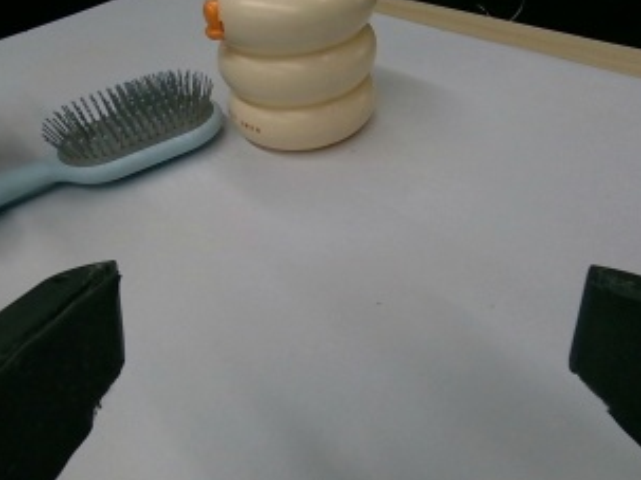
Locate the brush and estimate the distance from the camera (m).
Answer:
(115, 132), 0.299 m

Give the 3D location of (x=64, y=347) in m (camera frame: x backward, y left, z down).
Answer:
(-0.066, 0.038, 0.016)

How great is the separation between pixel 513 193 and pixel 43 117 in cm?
36.6

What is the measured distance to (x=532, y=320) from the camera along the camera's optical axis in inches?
8.12

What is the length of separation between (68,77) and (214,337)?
34.7cm

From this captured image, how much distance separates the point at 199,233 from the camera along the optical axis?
0.261m

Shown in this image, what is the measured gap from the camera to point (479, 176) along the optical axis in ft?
0.911

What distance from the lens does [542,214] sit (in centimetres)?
25.1

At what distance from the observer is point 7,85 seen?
1.384ft

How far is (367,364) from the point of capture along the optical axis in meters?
0.196

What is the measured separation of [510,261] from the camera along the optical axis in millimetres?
231

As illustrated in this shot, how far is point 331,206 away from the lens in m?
0.269

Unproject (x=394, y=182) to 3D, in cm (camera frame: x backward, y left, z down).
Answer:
(-28.0, -4.4, -3.4)

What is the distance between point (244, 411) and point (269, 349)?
2.9 centimetres

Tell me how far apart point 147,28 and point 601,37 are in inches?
53.56

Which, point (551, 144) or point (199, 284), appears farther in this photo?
point (551, 144)

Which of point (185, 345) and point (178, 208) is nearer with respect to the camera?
point (185, 345)

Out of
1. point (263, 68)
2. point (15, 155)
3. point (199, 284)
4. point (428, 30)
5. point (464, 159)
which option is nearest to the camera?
point (199, 284)
